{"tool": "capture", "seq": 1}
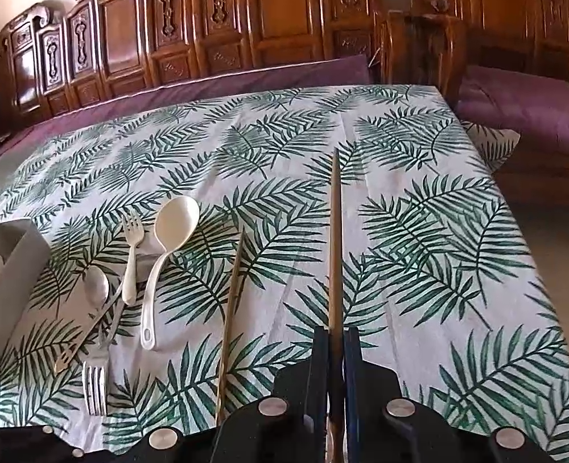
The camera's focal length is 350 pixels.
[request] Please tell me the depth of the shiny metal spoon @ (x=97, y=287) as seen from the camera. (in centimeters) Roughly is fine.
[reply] 33 centimeters
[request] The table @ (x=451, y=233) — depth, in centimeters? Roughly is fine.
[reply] 31 centimeters
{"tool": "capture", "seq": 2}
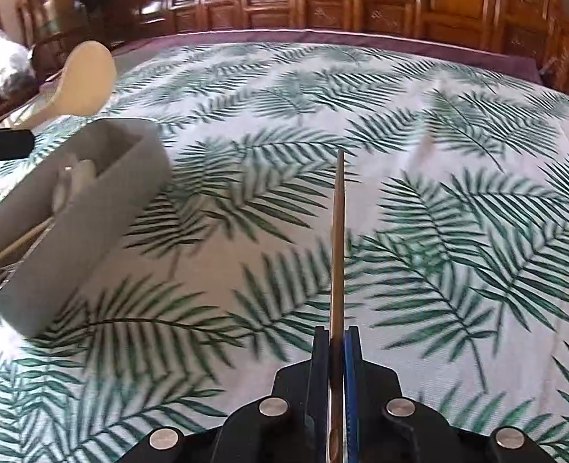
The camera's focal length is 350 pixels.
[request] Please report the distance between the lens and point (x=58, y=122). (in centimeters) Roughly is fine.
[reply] 51 centimeters
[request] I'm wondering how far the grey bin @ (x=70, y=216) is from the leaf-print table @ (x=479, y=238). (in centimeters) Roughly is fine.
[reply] 29 centimeters
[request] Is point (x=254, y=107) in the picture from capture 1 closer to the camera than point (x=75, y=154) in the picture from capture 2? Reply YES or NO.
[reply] NO
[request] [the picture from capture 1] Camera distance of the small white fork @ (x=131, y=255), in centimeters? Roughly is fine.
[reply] 33 centimeters
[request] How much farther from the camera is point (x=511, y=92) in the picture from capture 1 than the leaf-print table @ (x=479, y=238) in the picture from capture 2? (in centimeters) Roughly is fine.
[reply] 55 centimeters
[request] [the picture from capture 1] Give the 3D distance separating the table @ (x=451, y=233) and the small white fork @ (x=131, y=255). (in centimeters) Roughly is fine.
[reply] 32 centimeters
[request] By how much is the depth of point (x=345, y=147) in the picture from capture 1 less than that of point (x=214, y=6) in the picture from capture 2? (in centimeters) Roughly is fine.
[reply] 84 centimeters
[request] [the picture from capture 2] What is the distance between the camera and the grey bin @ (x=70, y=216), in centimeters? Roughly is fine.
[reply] 21 centimeters
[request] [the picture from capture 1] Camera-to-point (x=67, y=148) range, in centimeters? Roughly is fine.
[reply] 67 centimeters
